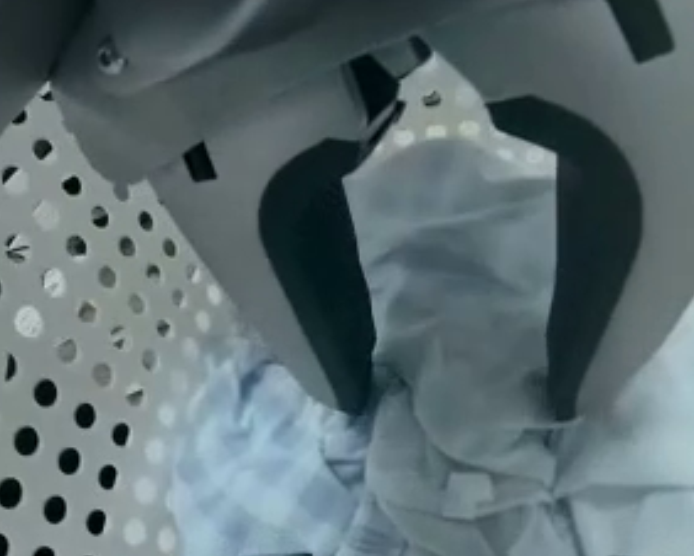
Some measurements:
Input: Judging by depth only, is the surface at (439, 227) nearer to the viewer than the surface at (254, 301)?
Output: no
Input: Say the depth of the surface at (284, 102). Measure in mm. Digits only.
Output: 78
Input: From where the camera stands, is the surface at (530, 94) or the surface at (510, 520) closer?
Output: surface at (530, 94)
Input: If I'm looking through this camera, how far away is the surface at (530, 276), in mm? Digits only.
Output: 131
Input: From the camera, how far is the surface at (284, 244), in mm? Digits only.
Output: 110
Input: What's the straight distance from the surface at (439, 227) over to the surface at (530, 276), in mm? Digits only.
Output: 42
